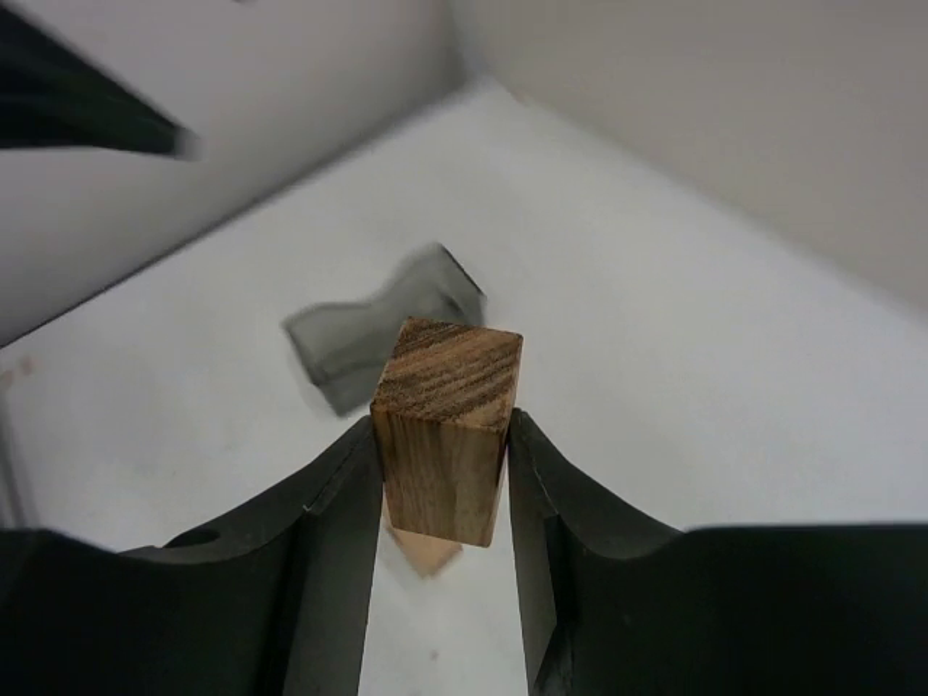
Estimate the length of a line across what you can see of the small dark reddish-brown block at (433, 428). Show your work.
Actual size ≈ 3.0 cm
Edge pixels: (373, 419), (505, 440)
Size in pixels = √((505 − 373)² + (440 − 419)²) = 134 px
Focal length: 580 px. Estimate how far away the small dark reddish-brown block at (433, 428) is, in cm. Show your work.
Depth = focal length × actual size / size in pixels = 580 × 3.0 / 134 = 13.0 cm
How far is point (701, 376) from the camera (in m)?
0.492
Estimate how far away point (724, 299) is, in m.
0.538
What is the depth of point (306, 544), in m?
0.076
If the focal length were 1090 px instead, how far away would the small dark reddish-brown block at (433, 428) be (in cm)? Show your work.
Depth = focal length × actual size / size in pixels = 1090 × 3.0 / 134 = 24.4 cm
